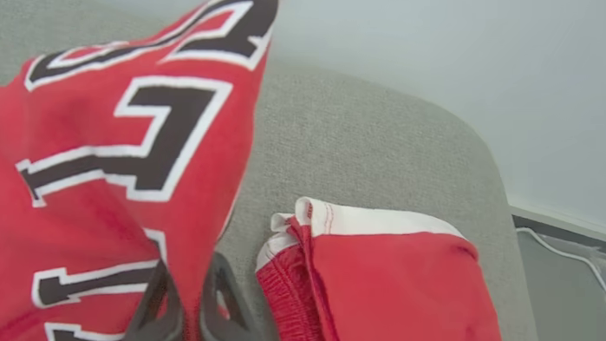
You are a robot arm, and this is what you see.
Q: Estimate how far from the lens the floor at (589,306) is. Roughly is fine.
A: The floor at (589,306) sits about 0.83m away.
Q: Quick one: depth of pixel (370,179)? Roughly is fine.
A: The depth is 0.35m.
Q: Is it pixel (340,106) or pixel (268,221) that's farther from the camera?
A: I think pixel (340,106).
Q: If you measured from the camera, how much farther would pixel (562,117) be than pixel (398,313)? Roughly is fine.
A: Estimated 0.43m.
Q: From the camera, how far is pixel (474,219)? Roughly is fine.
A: Approximately 0.39m.
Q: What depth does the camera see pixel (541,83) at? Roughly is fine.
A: Roughly 0.61m from the viewpoint.
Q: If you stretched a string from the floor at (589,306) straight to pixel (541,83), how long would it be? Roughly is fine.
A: Somewhere around 0.46m.
